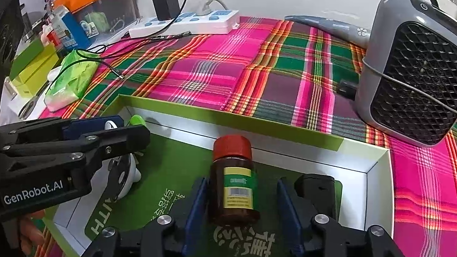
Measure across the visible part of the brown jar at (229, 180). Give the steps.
Actual size ~ 2.7 cm
Edges: (210, 183), (255, 178)
Apparent size = sqrt((255 - 210)**2 + (183 - 178)**2) = 45 px
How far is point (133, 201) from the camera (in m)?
0.13
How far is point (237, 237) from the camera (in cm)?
11.3
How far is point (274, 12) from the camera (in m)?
0.43
